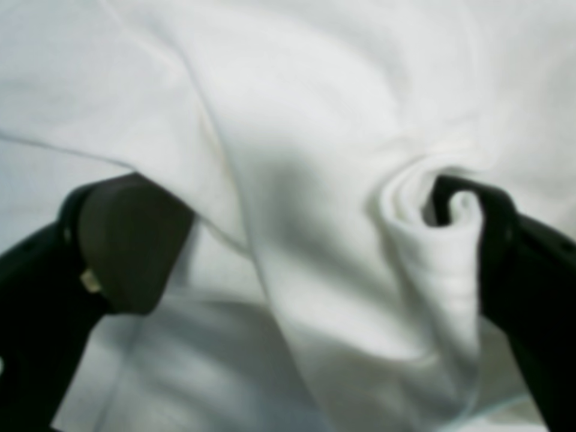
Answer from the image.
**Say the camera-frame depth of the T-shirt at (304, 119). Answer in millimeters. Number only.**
94

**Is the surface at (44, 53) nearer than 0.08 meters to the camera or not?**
no

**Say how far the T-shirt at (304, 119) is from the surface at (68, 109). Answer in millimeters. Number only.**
112

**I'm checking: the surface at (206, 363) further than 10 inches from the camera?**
no

